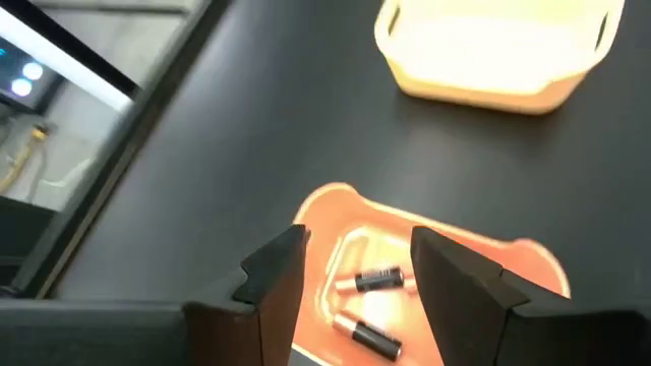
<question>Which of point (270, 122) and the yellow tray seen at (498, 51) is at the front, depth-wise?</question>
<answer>The yellow tray seen at (498, 51).</answer>
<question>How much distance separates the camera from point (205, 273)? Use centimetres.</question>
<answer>28.6 centimetres.</answer>
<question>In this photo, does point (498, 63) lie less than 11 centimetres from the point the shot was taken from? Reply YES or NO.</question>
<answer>NO.</answer>
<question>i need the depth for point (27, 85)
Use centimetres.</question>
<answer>201.1 centimetres.</answer>
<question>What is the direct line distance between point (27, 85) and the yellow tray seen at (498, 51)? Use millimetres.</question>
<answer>2696 millimetres.</answer>
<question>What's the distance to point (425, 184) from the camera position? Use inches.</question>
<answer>10.0 inches.</answer>
